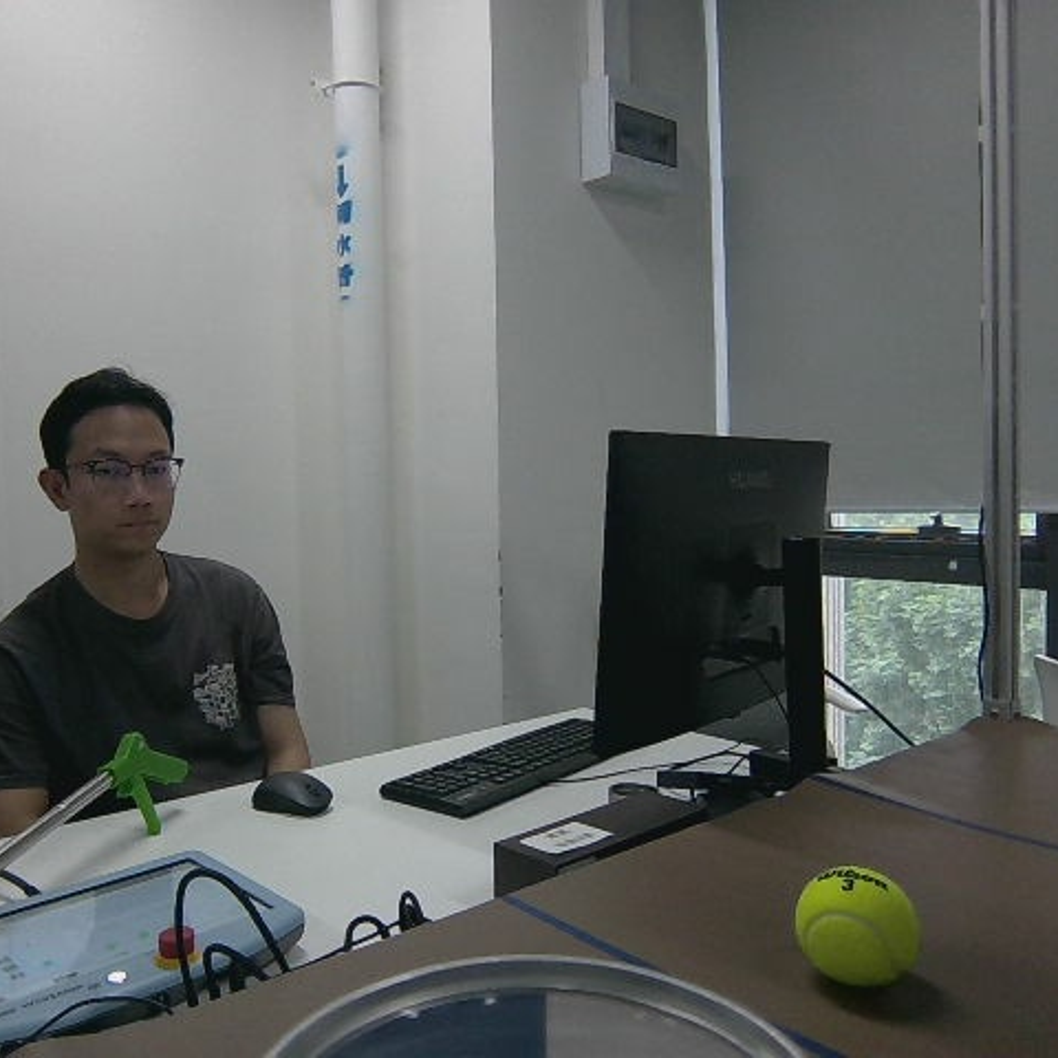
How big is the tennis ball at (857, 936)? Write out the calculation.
True span ≈ 6.5 cm
Endpoints: (857, 867), (857, 984)
Span in pixels = 984 - 867 = 117 px
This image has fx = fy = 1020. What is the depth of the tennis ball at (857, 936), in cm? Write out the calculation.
Depth = focal length · true span / span in pixels = 1020 · 6.5 / 117 = 56.7 cm
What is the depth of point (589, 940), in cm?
67.3
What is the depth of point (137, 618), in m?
1.503
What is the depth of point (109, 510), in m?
1.401
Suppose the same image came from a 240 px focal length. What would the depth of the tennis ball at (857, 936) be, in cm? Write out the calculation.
Depth = focal length · true span / span in pixels = 240 · 6.5 / 117 = 13.3 cm
